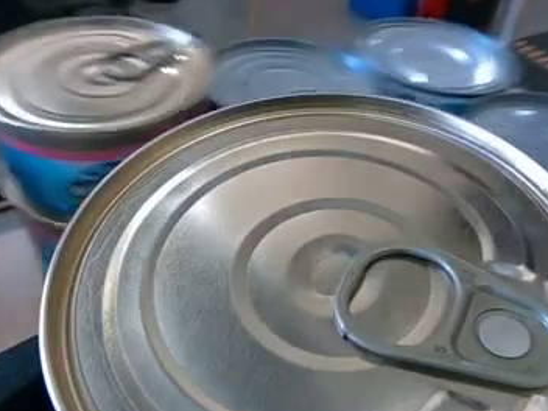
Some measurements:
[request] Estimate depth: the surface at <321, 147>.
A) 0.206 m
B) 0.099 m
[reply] B)
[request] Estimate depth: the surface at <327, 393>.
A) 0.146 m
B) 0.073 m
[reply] B)
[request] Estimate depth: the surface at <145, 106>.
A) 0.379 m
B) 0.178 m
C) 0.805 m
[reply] B)
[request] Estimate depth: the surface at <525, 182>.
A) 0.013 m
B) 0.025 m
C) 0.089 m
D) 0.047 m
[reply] C)
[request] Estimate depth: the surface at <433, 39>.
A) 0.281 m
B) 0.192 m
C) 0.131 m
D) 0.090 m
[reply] A)
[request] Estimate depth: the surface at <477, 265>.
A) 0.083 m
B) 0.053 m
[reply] A)
